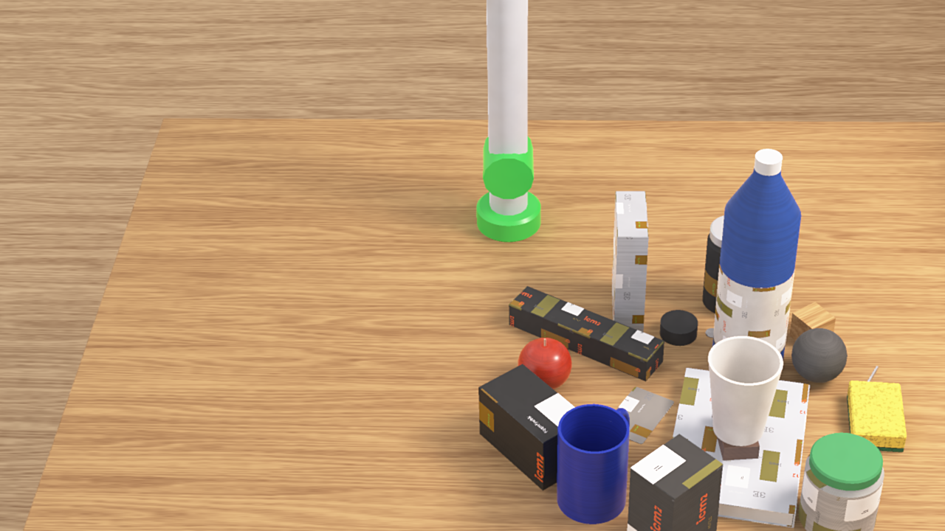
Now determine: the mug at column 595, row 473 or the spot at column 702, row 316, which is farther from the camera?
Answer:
spot at column 702, row 316
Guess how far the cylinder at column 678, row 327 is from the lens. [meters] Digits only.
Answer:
2.10
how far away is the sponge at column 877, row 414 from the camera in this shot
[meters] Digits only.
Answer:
1.96
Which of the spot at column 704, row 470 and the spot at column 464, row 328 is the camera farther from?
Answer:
spot at column 464, row 328
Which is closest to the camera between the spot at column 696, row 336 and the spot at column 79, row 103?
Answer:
spot at column 696, row 336
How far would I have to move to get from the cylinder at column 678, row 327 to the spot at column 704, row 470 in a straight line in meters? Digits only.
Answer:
0.37
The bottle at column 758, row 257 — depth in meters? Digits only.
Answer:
1.92
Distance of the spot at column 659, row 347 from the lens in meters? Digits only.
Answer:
2.05
